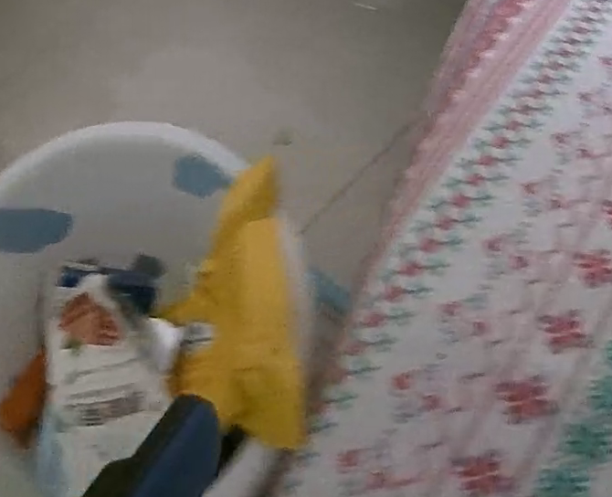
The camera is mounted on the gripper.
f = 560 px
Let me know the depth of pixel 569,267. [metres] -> ~0.181 m
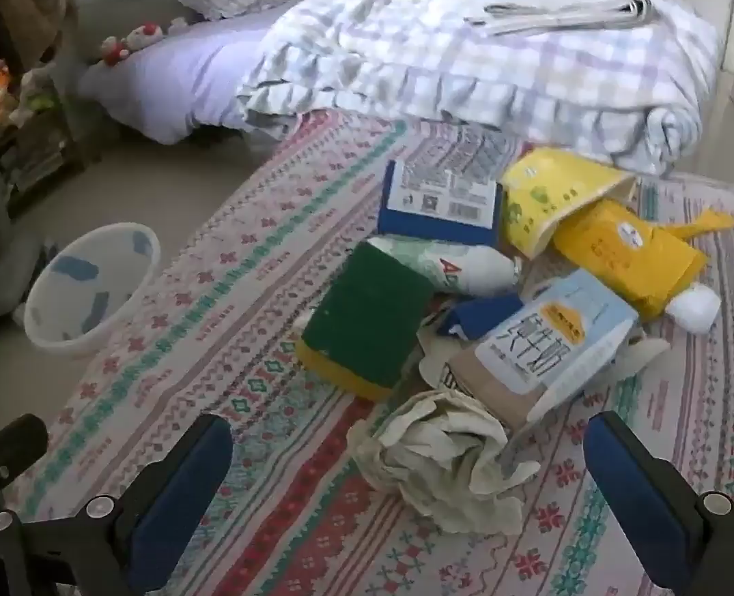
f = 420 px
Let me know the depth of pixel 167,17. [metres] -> ~1.294 m
